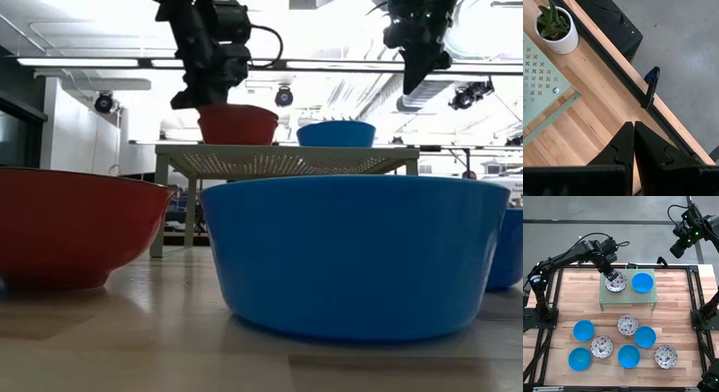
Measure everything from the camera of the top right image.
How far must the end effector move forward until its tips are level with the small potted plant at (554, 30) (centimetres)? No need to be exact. The approach depth from the fingertips to the small potted plant at (554, 30) is about 28 cm.
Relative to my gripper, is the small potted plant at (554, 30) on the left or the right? Measured against the claw, the small potted plant at (554, 30) lies left.
